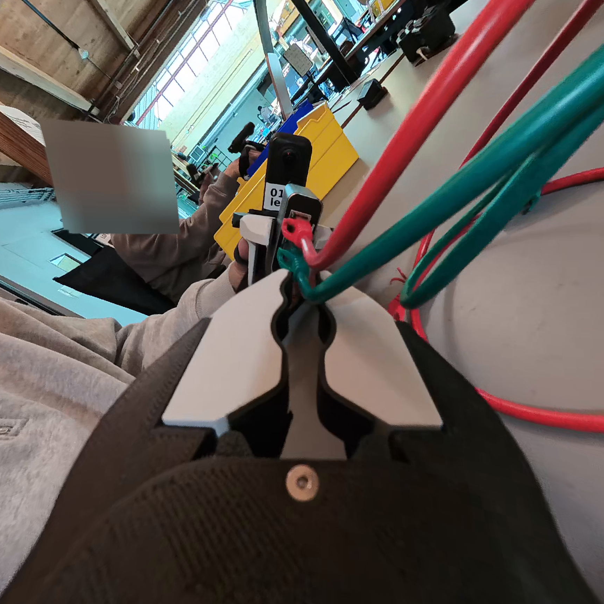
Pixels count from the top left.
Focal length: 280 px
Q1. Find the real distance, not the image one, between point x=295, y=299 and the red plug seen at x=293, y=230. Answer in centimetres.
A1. 14.7 cm.

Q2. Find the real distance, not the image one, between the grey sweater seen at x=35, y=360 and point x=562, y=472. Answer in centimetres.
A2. 39.6 cm.

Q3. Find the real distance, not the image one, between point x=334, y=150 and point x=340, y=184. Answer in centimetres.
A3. 5.5 cm.

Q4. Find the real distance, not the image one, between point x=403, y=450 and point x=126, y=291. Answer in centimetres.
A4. 125.9 cm.

